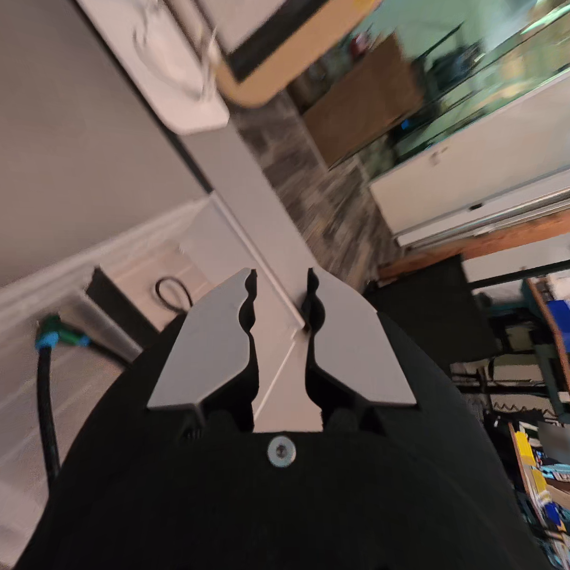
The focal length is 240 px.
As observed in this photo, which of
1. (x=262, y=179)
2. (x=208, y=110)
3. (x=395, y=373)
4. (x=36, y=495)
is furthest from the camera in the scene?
(x=262, y=179)

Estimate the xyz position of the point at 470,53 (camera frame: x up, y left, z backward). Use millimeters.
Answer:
(4087, -3274, -4223)

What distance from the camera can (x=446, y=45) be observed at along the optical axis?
4.532 metres

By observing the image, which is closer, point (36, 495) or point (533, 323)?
point (36, 495)

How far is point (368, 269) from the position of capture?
9.237 feet

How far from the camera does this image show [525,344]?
230.6 cm

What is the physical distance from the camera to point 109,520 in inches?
1.63

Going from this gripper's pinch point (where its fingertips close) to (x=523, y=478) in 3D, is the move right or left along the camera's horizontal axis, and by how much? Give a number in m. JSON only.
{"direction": "right", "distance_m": 2.601}

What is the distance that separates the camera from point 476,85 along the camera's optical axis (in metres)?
3.965

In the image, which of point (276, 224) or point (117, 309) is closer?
point (117, 309)

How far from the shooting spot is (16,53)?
0.258 m

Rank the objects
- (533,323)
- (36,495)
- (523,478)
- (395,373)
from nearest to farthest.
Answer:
(395,373)
(36,495)
(533,323)
(523,478)

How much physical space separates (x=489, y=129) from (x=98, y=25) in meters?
3.943

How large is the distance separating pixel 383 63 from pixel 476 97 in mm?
3371

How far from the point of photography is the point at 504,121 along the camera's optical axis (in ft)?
8.970

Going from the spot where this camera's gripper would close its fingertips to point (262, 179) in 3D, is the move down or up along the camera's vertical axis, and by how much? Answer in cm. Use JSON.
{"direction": "up", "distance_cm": 22.7}

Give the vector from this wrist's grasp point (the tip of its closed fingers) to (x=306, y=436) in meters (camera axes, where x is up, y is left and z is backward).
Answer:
(-0.041, -0.006, 0.092)

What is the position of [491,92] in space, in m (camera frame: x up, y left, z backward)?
(2.960, -3.170, -3.677)

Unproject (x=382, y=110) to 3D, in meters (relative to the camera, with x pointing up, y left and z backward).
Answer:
(1.543, -0.864, -2.112)

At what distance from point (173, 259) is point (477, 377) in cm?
343.1

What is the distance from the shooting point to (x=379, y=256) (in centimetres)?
320.0

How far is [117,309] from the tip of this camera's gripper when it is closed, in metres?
0.191

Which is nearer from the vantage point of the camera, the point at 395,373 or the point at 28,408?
the point at 395,373

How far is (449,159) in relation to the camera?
10.284ft

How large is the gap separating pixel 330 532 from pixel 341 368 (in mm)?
37

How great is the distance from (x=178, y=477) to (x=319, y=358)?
0.045 metres

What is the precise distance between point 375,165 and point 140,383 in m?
4.984
